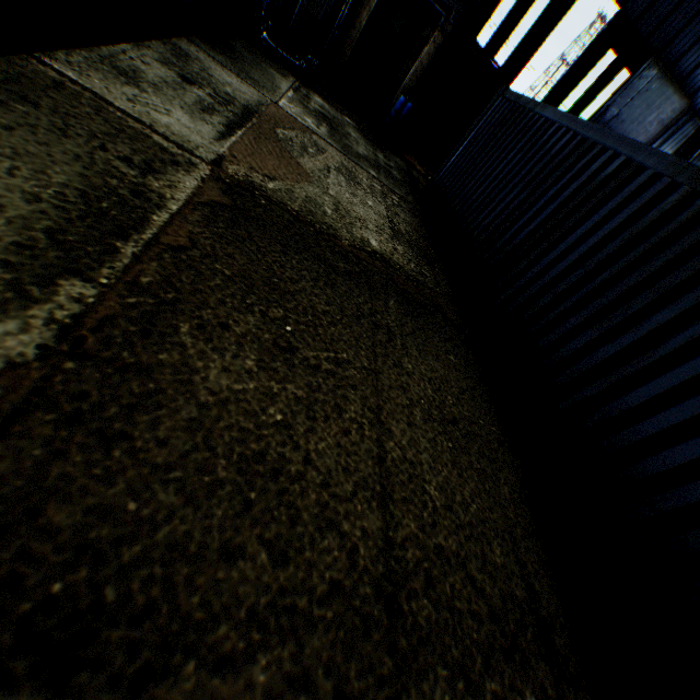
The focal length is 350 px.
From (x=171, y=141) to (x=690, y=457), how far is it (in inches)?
226

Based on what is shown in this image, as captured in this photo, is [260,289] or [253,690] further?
[260,289]

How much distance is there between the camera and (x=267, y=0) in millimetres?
10945

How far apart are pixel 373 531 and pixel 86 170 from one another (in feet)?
11.7

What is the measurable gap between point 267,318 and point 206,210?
1410 mm

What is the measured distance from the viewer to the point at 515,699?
2.11 meters

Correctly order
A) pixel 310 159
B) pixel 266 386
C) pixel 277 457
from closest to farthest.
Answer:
pixel 277 457
pixel 266 386
pixel 310 159

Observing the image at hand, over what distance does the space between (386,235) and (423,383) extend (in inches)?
130

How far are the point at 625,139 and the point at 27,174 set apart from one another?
651 centimetres

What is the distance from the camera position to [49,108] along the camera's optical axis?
3068mm

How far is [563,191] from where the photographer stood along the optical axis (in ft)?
17.3

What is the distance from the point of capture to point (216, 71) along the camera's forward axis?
638 cm

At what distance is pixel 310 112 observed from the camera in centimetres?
862

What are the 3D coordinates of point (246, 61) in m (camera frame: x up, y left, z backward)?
(6.70, 2.40, -8.14)

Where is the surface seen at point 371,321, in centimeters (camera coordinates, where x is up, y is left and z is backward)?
(33, -24, -395)

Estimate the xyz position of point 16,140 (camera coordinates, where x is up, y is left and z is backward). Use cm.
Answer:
(157, 250, -262)

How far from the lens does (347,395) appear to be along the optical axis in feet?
9.67

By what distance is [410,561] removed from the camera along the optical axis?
90.3 inches

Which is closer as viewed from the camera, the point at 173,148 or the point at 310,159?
the point at 173,148

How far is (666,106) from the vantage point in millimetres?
22047

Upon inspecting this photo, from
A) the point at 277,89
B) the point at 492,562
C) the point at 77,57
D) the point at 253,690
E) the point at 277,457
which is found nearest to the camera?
the point at 253,690

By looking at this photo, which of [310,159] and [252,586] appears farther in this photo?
[310,159]

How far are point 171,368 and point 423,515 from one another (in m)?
2.05
